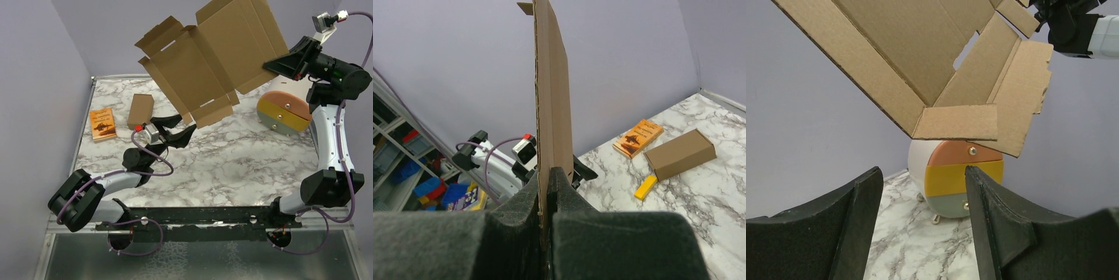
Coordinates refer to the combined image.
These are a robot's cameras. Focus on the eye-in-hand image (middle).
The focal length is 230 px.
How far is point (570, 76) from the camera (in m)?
0.875
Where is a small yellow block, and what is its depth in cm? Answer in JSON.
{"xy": [645, 187], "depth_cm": 71.5}
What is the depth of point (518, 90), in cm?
86.5
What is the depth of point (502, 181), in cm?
68.0
